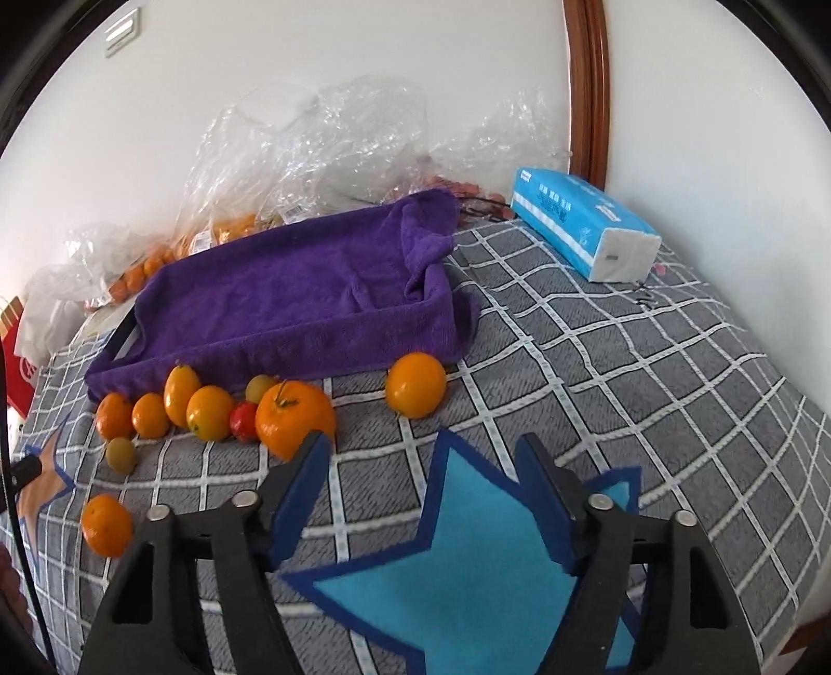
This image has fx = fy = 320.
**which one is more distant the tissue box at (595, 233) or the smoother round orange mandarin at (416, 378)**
The tissue box

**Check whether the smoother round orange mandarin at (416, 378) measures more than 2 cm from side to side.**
Yes

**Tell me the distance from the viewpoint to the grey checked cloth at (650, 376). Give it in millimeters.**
Approx. 169 mm

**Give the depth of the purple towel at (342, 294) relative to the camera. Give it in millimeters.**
Approx. 257 mm

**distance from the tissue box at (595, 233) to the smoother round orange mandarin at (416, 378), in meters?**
Approx. 0.186 m

